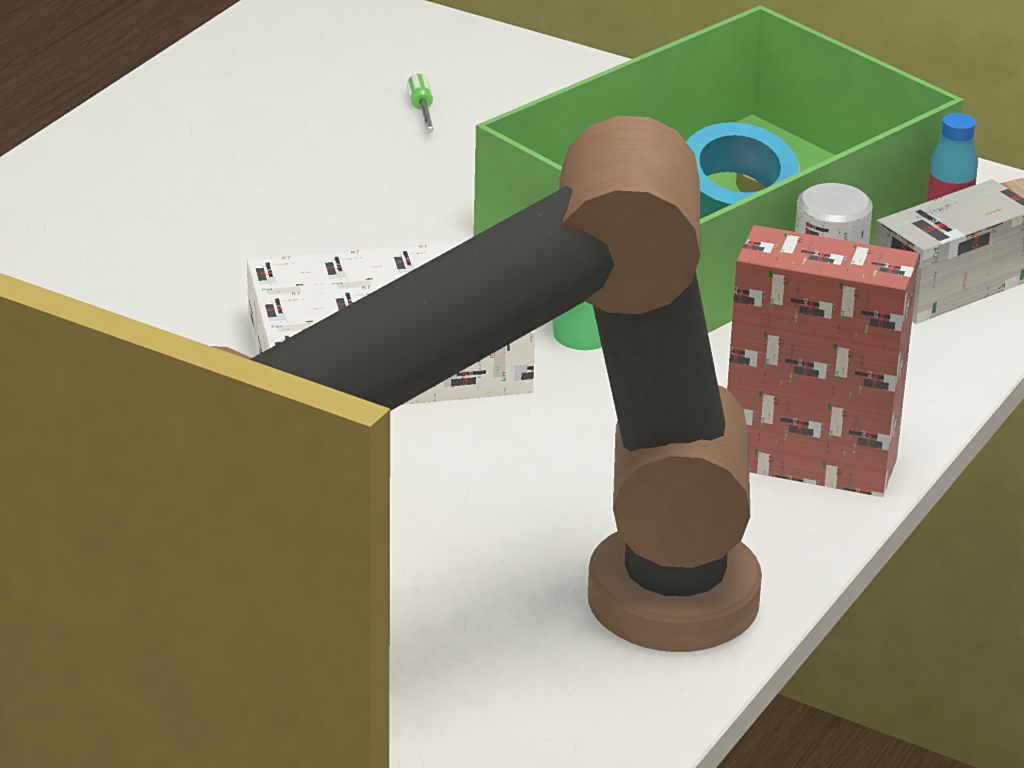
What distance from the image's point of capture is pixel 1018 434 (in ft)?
11.29

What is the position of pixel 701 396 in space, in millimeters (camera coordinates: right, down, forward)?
(140, 9, 2323)

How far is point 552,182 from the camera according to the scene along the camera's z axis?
280.9 cm

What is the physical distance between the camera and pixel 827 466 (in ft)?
8.49

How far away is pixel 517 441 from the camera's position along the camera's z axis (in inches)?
104.13

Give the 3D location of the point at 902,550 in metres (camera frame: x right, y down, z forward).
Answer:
(0.448, 0.191, 3.600)

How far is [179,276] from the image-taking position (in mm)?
2857

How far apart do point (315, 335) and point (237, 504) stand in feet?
1.45

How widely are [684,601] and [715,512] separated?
0.10 metres

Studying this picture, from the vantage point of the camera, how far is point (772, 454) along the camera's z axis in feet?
8.52

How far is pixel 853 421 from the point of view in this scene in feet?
8.39

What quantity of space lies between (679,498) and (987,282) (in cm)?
62.1

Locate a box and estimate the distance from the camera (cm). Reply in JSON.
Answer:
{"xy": [960, 246], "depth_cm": 280.2}

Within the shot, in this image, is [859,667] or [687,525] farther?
[859,667]

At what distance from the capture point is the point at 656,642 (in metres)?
2.40

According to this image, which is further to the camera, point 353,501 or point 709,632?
point 709,632

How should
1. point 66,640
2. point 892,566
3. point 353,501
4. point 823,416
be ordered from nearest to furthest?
1. point 353,501
2. point 66,640
3. point 823,416
4. point 892,566

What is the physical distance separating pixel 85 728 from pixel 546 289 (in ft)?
1.65
